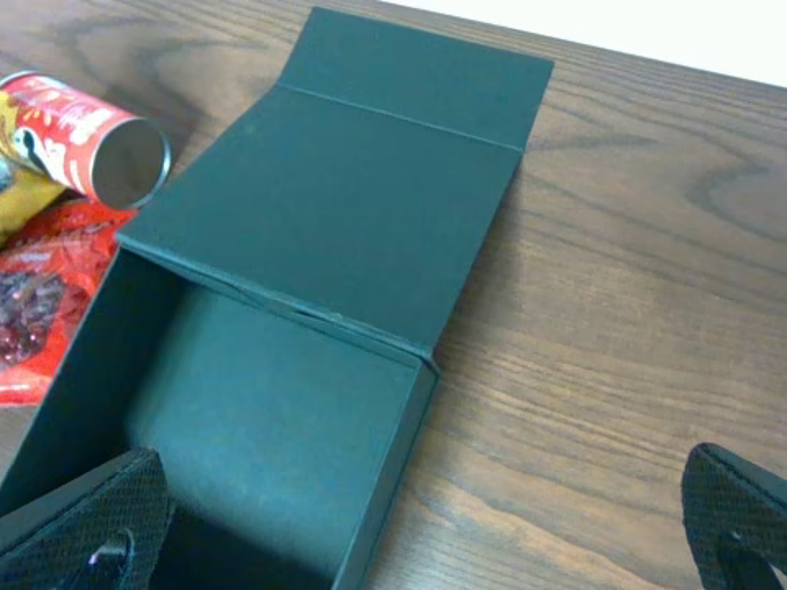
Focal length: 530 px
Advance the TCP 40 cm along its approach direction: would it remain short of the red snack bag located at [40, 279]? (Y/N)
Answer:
N.
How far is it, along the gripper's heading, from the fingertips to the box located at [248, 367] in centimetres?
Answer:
23.8
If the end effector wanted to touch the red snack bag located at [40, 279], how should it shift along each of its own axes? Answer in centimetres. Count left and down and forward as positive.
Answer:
(25.9, 7.0, 25.7)
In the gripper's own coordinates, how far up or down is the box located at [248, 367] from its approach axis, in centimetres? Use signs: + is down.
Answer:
12.8
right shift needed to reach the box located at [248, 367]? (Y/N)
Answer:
N.
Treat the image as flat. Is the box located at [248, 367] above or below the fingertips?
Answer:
Above.
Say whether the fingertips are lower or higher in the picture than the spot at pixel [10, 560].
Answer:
Higher.
